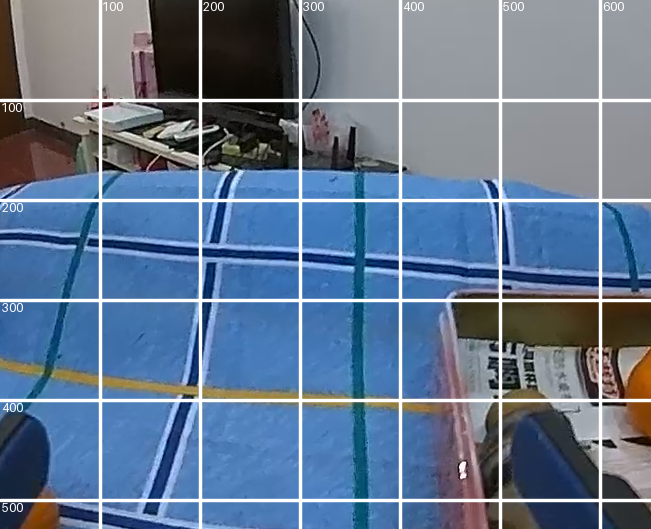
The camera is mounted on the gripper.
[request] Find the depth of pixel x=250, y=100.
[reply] 177.1 cm
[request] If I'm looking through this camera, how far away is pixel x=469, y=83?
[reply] 137.3 cm
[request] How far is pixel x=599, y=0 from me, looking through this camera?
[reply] 105.5 cm
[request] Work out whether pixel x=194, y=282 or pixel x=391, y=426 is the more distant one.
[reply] pixel x=194, y=282
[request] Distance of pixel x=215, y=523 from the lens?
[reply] 18.5 cm
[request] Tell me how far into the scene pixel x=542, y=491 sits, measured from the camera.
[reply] 9.7 cm
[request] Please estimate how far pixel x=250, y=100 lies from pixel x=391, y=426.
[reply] 167.6 cm
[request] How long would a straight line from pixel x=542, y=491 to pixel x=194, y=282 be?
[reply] 22.4 cm
